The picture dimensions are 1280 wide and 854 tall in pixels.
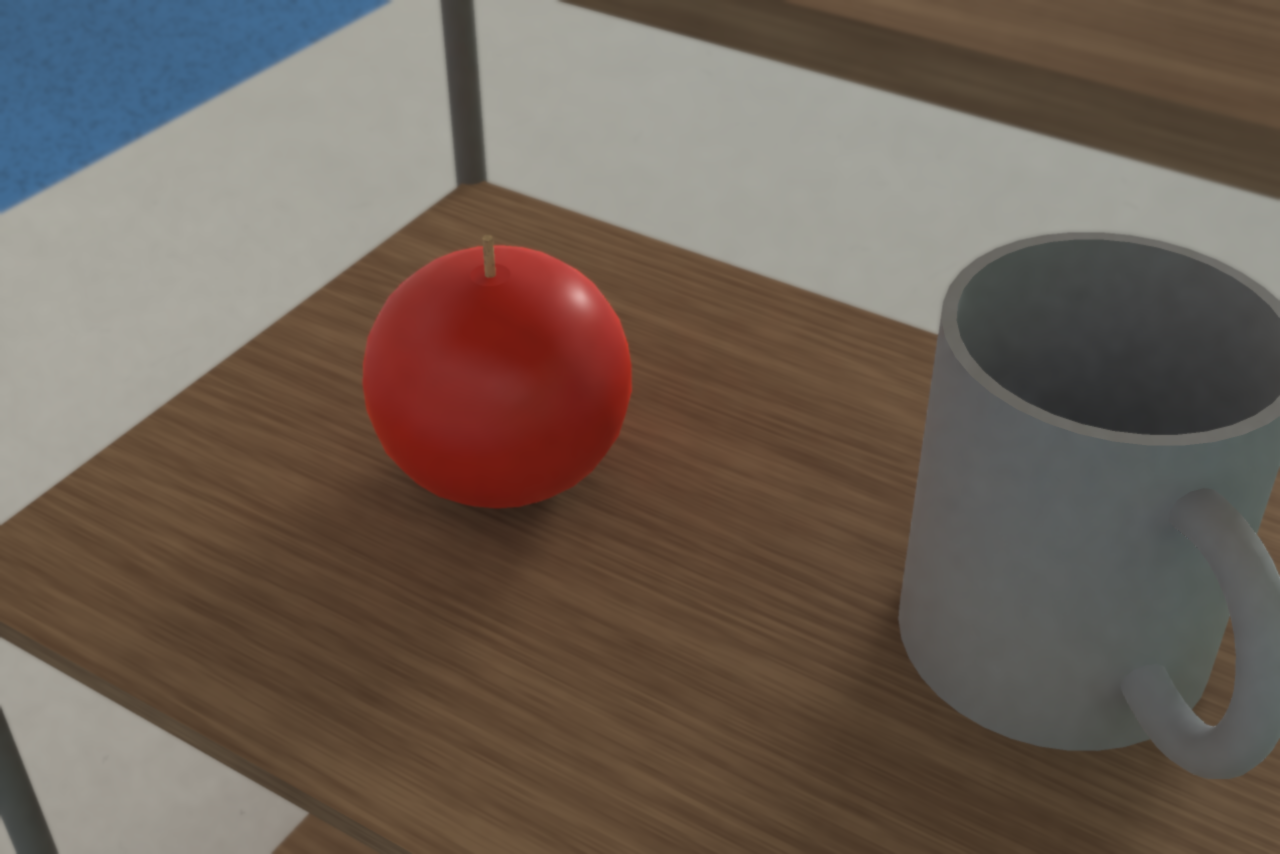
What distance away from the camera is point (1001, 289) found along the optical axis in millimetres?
342

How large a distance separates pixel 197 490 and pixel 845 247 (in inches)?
20.55

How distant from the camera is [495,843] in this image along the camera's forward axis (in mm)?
326

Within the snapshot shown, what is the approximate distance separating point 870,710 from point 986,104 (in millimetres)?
214

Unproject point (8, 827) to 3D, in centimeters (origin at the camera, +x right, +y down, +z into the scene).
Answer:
(-17.2, 10.9, 43.8)

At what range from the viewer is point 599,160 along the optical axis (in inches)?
36.91

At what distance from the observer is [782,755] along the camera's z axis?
1.123ft

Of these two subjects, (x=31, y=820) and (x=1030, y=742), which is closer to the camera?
(x=1030, y=742)

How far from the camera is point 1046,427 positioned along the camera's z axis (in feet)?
0.96

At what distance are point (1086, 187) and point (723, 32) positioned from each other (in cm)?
78.5

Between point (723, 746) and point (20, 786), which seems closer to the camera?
point (723, 746)

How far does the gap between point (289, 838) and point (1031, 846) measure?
32.1 cm

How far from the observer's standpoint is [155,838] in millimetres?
575

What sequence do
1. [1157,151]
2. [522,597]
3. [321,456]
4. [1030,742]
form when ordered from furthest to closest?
[321,456], [522,597], [1030,742], [1157,151]

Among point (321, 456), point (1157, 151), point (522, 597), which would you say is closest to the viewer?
point (1157, 151)

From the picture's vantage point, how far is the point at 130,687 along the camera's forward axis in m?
0.36

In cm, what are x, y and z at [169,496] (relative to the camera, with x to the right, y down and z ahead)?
(-11.9, 1.8, 40.6)

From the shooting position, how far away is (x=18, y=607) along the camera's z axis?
1.236 feet

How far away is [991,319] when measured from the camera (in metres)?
0.34

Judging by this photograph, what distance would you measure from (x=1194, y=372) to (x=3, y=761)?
0.31 metres

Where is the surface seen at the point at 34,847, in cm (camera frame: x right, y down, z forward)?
(-16.7, 11.6, 44.4)

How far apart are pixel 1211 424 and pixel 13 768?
313 millimetres

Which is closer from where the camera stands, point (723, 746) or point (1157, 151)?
point (1157, 151)
